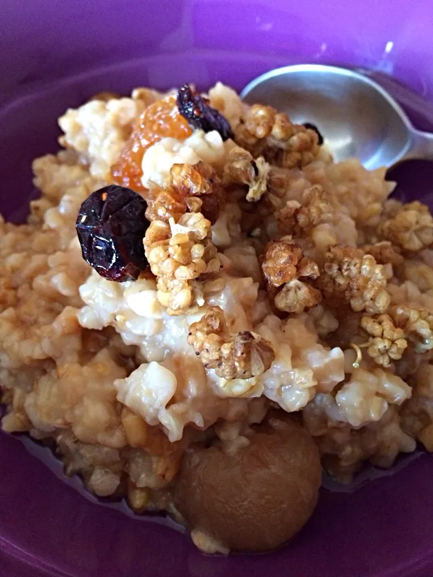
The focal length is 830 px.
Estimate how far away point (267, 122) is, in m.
0.15
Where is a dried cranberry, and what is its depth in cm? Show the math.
Pixel: (113, 232)
Edges: (108, 187), (119, 280)
Apparent span = √((119 − 108)² + (280 − 187)²) = 94 px
True span ≈ 1.6 cm
Distance = focal length × true span / apparent span = 830 × 1.6 / 94 = 14.1 cm
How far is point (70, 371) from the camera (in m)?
0.14
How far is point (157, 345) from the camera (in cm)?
13.9
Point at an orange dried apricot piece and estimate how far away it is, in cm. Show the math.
Pixel: (146, 137)
Edges: (116, 183), (175, 97)
Apparent span = √((175 − 116)² + (183 − 97)²) = 104 px
True span ≈ 1.9 cm
Distance = focal length × true span / apparent span = 830 × 1.9 / 104 = 15.2 cm
